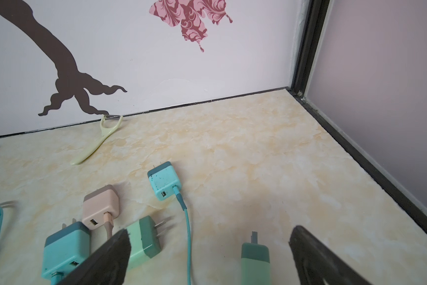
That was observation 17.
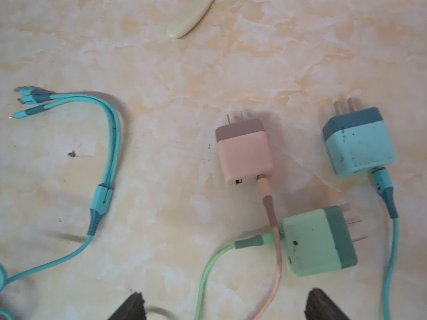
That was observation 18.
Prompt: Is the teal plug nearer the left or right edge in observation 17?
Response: left

